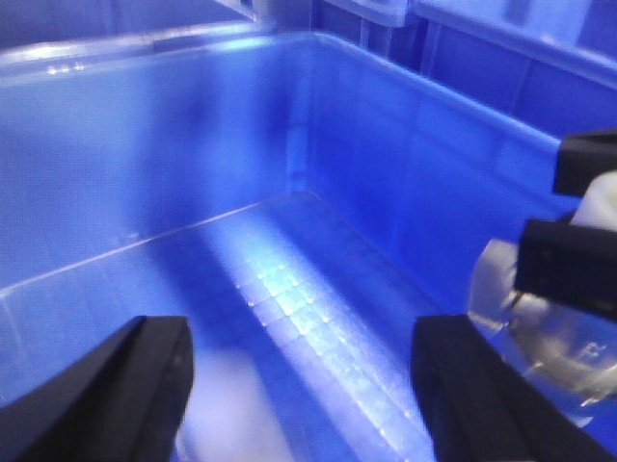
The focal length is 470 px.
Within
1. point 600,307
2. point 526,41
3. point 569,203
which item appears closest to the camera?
point 600,307

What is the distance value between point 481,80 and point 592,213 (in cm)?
33.7

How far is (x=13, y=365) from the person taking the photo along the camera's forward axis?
322 millimetres

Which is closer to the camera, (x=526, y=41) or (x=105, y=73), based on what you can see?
(x=105, y=73)

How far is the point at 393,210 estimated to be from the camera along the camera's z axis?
0.40m

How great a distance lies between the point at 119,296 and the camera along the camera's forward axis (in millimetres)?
371

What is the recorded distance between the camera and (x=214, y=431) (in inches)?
11.91

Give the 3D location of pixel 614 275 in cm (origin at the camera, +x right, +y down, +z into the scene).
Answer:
(7.8, 1.6, 11.8)

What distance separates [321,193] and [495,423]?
407 millimetres

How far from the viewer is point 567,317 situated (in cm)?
17.5

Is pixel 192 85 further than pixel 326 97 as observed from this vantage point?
No

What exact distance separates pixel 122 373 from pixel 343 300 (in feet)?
1.00

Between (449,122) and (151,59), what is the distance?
0.21 m

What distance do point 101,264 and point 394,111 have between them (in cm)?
26.7

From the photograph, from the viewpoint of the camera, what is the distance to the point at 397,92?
0.35m

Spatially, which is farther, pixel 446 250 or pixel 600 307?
pixel 446 250

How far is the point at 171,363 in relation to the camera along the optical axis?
92 millimetres

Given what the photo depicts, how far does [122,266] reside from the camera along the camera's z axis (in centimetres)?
39.6

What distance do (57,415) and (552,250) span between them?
119mm

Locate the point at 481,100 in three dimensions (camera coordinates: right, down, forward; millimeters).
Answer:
(180, -108, 470)

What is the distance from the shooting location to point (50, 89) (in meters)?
0.31

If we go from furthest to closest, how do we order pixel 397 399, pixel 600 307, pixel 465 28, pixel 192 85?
1. pixel 465 28
2. pixel 192 85
3. pixel 397 399
4. pixel 600 307

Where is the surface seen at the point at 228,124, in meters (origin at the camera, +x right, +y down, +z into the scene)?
(-0.058, -0.073, 0.405)
